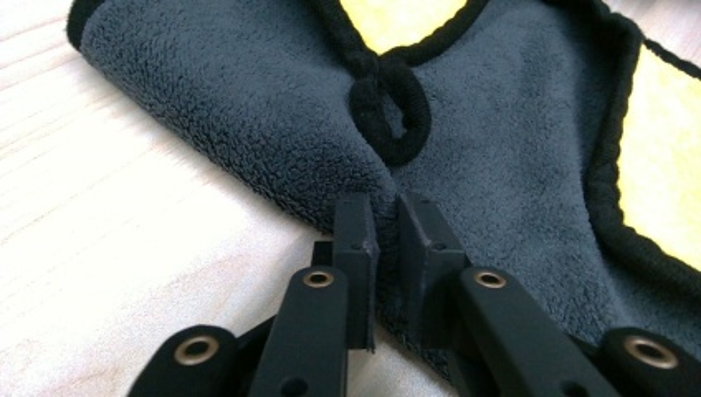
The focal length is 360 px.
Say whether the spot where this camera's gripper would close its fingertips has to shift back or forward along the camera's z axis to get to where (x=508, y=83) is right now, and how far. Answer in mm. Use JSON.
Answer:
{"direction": "forward", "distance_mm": 37}

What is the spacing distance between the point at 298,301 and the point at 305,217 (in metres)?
0.038

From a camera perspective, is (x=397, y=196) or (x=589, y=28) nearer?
(x=397, y=196)

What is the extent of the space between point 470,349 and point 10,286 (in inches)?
4.75

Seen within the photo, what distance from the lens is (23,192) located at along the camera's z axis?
11.2 cm

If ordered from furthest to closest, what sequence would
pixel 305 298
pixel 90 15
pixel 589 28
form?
pixel 589 28
pixel 90 15
pixel 305 298

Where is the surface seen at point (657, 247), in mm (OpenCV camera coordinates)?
(88, 14, 102)

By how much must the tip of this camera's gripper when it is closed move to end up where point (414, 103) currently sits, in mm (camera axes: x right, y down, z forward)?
(12, -40, 7)

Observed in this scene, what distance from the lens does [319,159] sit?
97 mm

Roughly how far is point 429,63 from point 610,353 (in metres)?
0.122

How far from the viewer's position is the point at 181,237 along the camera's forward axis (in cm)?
11.1

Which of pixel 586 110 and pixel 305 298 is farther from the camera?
pixel 586 110

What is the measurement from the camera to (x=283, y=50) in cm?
13.2

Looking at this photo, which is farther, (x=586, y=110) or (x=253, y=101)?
(x=586, y=110)

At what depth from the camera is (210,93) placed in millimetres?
104

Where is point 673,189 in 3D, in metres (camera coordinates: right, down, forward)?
(0.122, -0.004, 0.135)

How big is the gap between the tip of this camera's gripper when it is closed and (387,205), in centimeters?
1.7

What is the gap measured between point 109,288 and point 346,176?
74mm

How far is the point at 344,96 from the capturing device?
0.381ft

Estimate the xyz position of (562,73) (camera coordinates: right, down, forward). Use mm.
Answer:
(93, -55, 155)

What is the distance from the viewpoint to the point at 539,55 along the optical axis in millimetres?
162

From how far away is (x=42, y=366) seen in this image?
3.57 inches

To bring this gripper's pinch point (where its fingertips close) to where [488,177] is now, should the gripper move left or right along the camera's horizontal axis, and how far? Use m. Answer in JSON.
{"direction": "right", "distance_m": 0.034}

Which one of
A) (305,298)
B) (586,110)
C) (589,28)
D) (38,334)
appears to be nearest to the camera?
(305,298)

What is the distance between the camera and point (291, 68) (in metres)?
0.121

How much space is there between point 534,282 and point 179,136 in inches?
4.64

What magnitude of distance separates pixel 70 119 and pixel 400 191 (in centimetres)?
11.9
